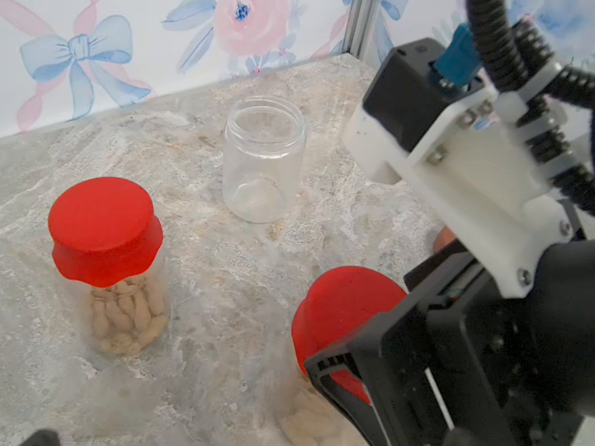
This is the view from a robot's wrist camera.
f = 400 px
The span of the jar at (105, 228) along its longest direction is 13 cm.
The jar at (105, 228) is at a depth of 24 cm.
